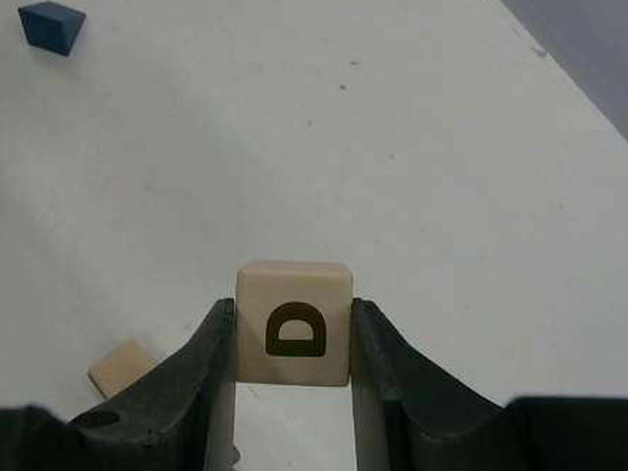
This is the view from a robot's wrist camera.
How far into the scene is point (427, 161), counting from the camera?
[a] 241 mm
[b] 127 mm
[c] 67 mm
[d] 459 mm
d
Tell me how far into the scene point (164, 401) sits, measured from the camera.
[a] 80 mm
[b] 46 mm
a
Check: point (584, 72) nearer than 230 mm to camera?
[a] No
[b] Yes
a
